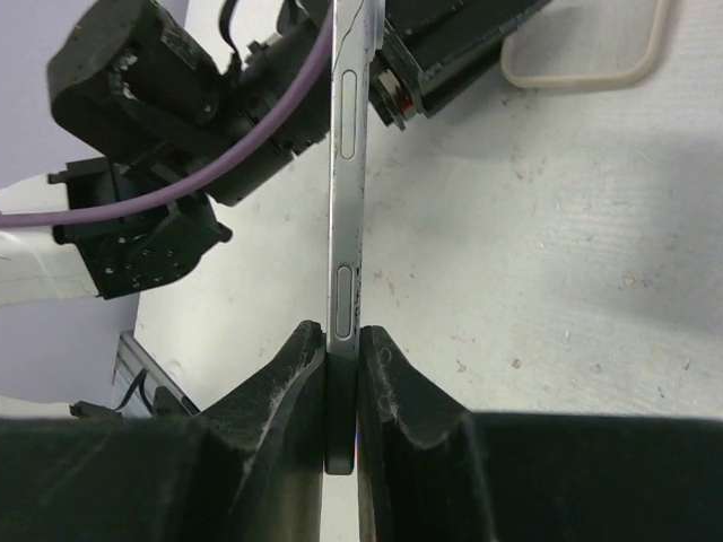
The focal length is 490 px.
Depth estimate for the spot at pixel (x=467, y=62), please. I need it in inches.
About 10.6 in
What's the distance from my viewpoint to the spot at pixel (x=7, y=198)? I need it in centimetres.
About 26.2 cm
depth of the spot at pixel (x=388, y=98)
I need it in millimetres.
About 248 mm
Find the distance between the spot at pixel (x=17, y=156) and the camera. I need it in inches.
About 25.1 in
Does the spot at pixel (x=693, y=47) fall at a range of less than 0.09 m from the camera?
Nope
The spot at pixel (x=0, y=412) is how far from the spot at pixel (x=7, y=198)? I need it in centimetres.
About 22.7 cm
